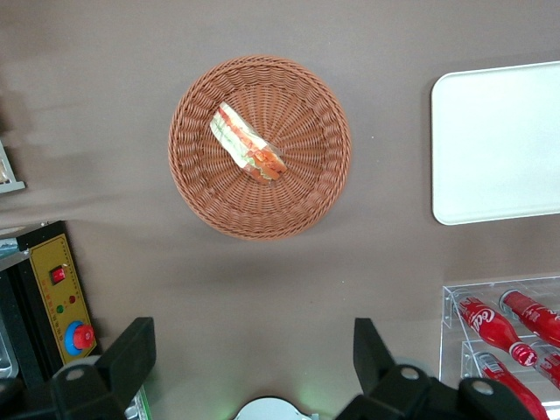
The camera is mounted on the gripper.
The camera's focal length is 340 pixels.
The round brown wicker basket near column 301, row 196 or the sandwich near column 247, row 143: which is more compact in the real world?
sandwich
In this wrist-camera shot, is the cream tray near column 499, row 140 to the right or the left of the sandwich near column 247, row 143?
right
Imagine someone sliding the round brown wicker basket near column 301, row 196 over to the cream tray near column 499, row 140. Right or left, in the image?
right
